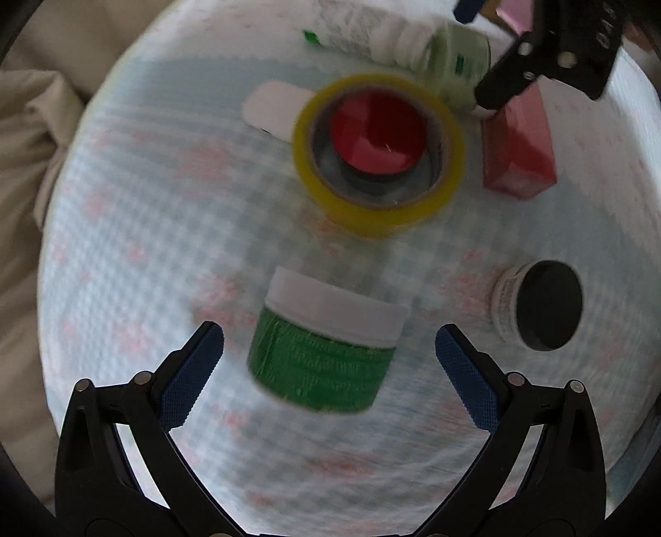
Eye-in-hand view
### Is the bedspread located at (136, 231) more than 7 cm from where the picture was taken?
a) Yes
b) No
a

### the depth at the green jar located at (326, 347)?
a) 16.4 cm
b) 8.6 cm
b

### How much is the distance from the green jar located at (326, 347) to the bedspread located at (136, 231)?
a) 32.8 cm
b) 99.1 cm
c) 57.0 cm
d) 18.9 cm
d

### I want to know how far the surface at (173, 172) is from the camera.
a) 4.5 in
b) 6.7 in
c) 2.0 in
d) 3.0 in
b

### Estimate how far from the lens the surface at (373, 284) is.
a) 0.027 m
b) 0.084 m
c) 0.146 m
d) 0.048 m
c

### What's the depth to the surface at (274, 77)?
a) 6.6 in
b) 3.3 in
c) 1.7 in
a

